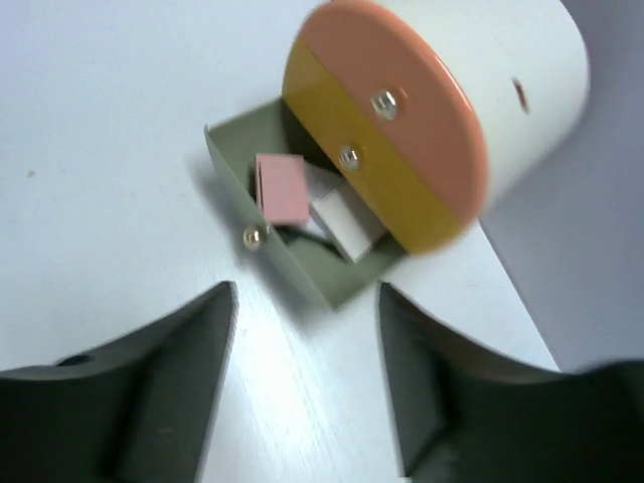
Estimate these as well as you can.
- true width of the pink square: 5.1 centimeters
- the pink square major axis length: 7.7 centimeters
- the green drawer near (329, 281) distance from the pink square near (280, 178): 11.7 centimeters
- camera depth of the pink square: 40.6 centimeters
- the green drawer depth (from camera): 41.0 centimeters
